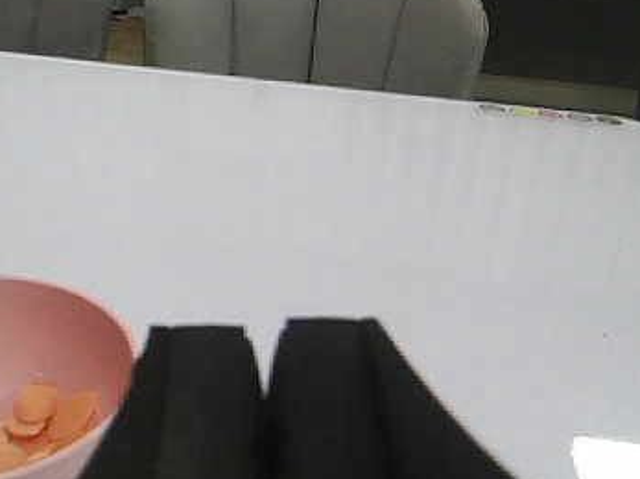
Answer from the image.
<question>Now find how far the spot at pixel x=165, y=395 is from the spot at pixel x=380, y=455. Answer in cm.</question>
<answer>about 2.3 cm</answer>
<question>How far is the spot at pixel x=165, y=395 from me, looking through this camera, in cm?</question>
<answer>about 9.8 cm</answer>
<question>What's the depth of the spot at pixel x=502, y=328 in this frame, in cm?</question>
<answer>about 53.3 cm</answer>
